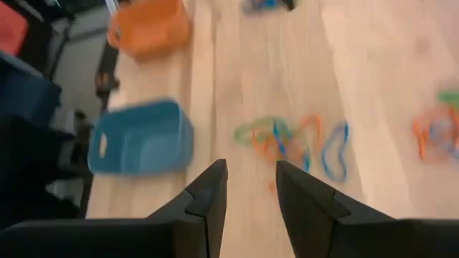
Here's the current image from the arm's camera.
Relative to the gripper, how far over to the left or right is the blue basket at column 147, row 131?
left 15.5 cm
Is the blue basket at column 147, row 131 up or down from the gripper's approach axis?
down
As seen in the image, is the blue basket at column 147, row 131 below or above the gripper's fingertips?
above
